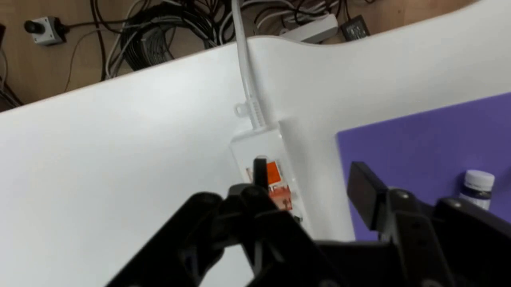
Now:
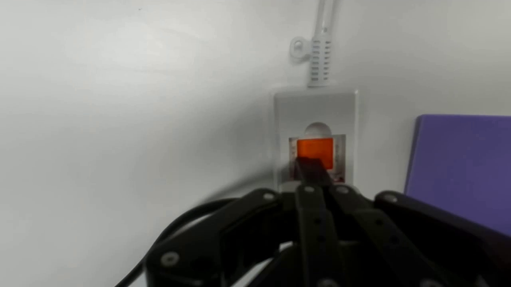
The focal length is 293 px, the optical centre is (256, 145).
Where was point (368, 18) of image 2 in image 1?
[278, 80]
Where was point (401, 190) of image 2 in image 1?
[341, 185]
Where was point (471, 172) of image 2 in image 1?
[388, 162]
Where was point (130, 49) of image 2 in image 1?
[139, 137]
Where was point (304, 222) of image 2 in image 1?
on the gripper
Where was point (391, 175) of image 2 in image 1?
[329, 177]
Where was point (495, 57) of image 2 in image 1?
[376, 81]
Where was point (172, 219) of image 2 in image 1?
hidden
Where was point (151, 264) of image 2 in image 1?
on the gripper
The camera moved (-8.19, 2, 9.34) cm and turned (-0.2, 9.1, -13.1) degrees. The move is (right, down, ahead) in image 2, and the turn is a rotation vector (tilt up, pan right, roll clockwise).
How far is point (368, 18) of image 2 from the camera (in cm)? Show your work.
Same point in image 1: (278, 80)
Lens distortion: small
Without the rotation = (278, 80) rotated by (0.2, -9.1, 13.1) degrees = (246, 81)
Disparity in x = 246 - 368 = -122 px
Pixels from centre = 246 - 256 = -10 px
Depth = (focal length × move right - pixels from centre × move ahead) / disparity = (293 × (-8.19) - (-10) × 9.34) / (-122) = (-2399.67 - (-93.4)) / (-122) = -2306.27 / (-122) = 18.9 cm
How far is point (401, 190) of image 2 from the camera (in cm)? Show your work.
Same point in image 1: (341, 185)
Lens distortion: small
Without the rotation = (341, 185) rotated by (0.2, -9.1, 13.1) degrees = (282, 195)
Disparity in x = 282 - 401 = -119 px
Pixels from centre = 282 - 256 = 26 px
Depth = (focal length × move right - pixels from centre × move ahead) / disparity = (293 × (-8.19) - 26 × 9.34) / (-119) = (-2399.67 - 242.84) / (-119) = -2642.51 / (-119) = 22.2 cm
